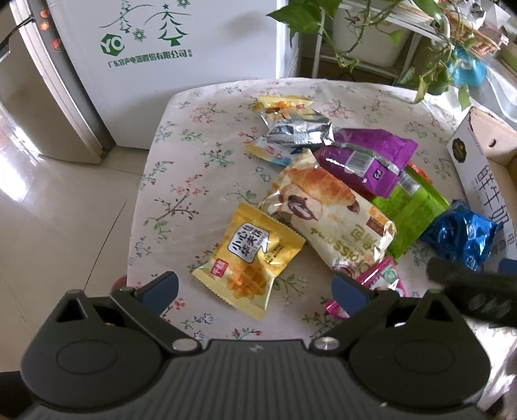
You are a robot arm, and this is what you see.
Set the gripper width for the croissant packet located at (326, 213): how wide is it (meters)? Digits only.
0.057
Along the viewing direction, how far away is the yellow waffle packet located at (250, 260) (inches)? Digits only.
7.7
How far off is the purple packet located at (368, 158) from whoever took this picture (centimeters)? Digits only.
19.5
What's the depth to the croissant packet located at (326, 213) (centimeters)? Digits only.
19.0
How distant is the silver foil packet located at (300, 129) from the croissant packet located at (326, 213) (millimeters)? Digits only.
86
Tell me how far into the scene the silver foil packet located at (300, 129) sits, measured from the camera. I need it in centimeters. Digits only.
21.6
